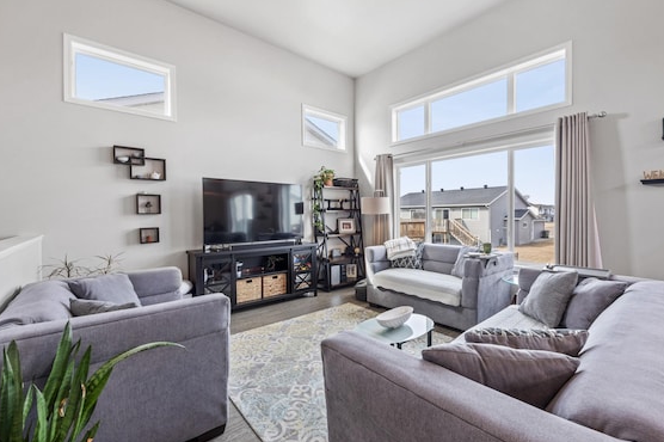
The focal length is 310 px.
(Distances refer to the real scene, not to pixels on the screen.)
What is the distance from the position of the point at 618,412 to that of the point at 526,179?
360 centimetres

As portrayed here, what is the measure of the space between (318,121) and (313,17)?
1.72m

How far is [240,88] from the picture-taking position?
447 centimetres

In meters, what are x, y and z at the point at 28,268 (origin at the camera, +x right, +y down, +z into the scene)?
(-2.47, 0.39, 2.63)

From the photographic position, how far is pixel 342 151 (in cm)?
564

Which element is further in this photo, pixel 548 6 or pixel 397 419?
pixel 548 6

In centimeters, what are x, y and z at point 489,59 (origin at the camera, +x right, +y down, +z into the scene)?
(203, -208, 385)

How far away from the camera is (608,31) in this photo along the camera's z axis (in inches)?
113

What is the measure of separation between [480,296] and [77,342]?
9.81 feet

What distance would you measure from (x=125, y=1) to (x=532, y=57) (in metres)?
4.70

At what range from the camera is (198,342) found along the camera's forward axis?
1646mm

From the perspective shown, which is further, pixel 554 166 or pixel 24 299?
pixel 554 166

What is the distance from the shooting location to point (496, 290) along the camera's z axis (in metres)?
3.14

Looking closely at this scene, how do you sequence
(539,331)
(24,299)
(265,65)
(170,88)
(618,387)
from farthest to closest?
(265,65), (170,88), (24,299), (539,331), (618,387)

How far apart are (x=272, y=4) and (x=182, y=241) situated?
315 centimetres

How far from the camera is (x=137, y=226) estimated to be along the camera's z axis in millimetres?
3703

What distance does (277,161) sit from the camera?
4833mm

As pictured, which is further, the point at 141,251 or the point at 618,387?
the point at 141,251

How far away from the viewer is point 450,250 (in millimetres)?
3934

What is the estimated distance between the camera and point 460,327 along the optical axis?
3.08m

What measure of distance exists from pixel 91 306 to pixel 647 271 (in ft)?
14.2

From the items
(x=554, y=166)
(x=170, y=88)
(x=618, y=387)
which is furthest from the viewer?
(x=170, y=88)

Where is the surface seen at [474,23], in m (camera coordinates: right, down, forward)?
(1.90, -2.61, 3.96)
